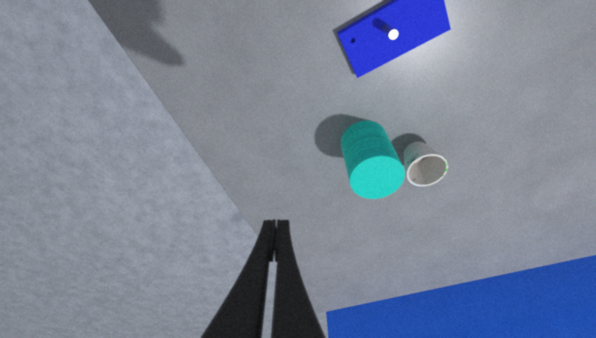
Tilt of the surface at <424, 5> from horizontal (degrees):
0
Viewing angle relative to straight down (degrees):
36
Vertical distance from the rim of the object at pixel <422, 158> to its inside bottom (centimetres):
4
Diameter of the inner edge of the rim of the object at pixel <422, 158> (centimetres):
4
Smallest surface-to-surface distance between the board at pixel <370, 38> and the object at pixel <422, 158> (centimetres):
11
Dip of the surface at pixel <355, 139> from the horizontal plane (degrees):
90
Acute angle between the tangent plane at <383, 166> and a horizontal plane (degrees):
0
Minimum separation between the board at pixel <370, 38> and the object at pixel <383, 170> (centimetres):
6
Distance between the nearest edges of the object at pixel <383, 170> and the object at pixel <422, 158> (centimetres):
2
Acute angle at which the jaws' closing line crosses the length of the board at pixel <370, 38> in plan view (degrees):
30
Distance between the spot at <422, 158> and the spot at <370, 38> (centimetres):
17
